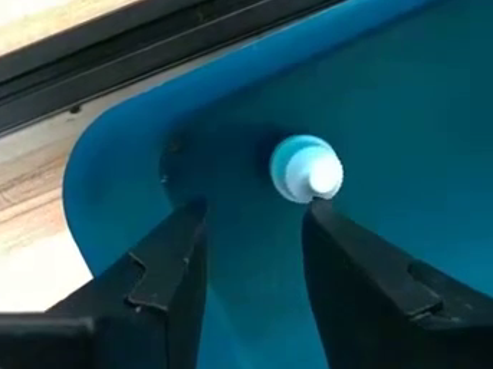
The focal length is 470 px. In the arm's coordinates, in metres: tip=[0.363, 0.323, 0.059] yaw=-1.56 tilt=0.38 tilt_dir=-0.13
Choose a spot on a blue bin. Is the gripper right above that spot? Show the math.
Blue bin: pixel (480, 79)
Going straight down, the gripper lands at: (243, 202)
Gap right in the picture ~ 0.079 m
Gap up in the picture ~ 0.040 m
Picture right, in the arm's axes = (cos(yaw), sin(yaw)) = (cos(-1.56), sin(-1.56)) = (0.011, -1.000)
Picture up, in the arm's axes = (-sin(yaw), cos(yaw)) = (1.000, 0.011)
Move = gap right * picture right + gap up * picture up = 0.079 * (0.011, -1.000) + 0.040 * (1.000, 0.011) = (0.041, -0.079) m
New position = tip + move = (0.363, 0.323) + (0.041, -0.079) = (0.404, 0.244) m
Distance to move = sqrt(0.041**2 + (-0.079)**2) = 0.089 m
Lined up (within 0.02 m)? 0.089 >= 0.02, so no
